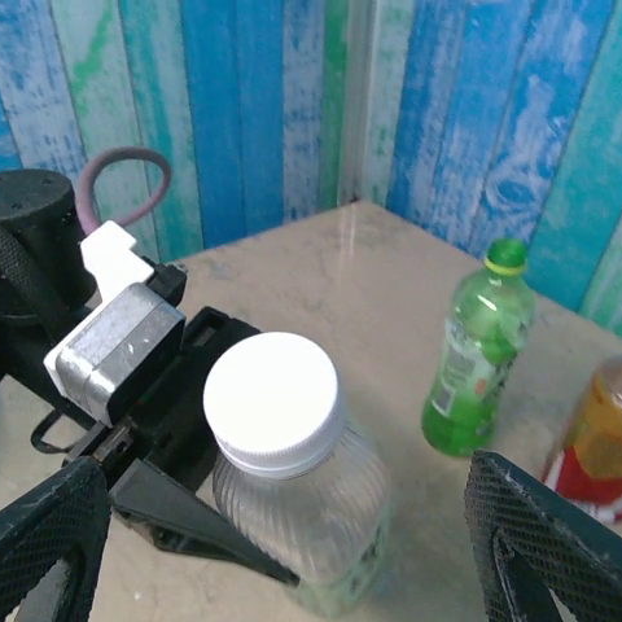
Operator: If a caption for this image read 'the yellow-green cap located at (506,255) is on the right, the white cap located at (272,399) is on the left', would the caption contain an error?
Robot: No
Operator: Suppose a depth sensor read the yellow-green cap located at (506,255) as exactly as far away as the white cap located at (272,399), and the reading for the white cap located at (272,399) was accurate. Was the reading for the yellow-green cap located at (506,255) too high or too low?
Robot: Too low
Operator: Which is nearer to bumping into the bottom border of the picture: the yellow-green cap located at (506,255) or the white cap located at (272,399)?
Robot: The white cap
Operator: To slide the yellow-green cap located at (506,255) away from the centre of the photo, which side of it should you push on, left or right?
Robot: Left
